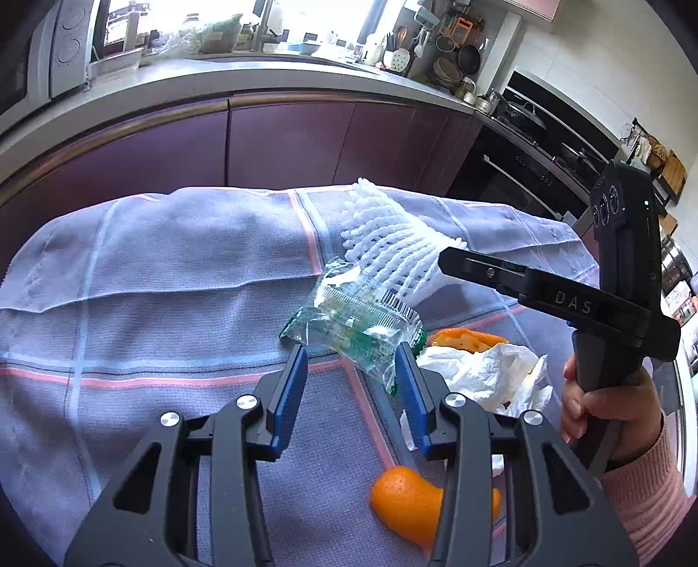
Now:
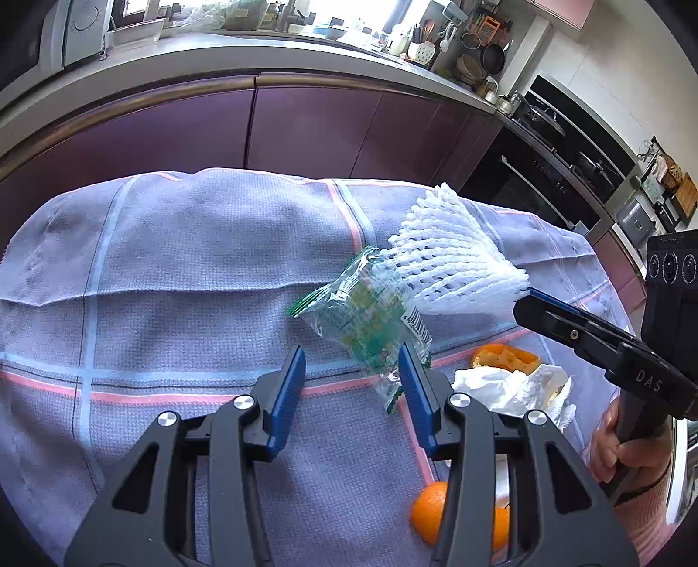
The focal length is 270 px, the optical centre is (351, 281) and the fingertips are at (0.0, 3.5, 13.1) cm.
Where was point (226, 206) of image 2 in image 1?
[194, 219]
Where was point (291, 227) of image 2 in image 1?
[251, 233]
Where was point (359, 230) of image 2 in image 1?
[313, 231]
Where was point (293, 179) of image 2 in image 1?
[258, 191]
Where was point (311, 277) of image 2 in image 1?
[267, 275]
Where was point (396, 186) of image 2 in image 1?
[354, 190]
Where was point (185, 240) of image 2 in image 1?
[160, 250]
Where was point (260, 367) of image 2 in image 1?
[222, 355]
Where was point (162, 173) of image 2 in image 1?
[142, 195]
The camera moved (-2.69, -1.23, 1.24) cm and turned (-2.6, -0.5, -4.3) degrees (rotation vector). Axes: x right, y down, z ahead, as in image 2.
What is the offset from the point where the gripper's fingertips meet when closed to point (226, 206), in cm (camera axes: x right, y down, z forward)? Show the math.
In image 1: (194, 219)
Lens distortion: too large to triangulate
Estimated depth ~ 14.8 cm
Right of the camera ~ -7.7 cm
Down from the camera ~ -4.6 cm
From the fingertips = (right, down, depth) - fingertips = (-7.7, -4.6, 14.8) - (0.0, 3.5, 13.1) = (-7.7, -8.1, 1.7) cm
Between the fingers? no
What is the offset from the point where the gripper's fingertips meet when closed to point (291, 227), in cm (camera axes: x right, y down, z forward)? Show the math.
In image 1: (251, 233)
Lens distortion: too large to triangulate
Estimated depth ~ 15.6 cm
Right of the camera ~ -3.6 cm
Down from the camera ~ -3.2 cm
From the fingertips = (right, down, depth) - fingertips = (-3.6, -3.2, 15.6) - (0.0, 3.5, 13.1) = (-3.6, -6.7, 2.5) cm
Between the fingers? no
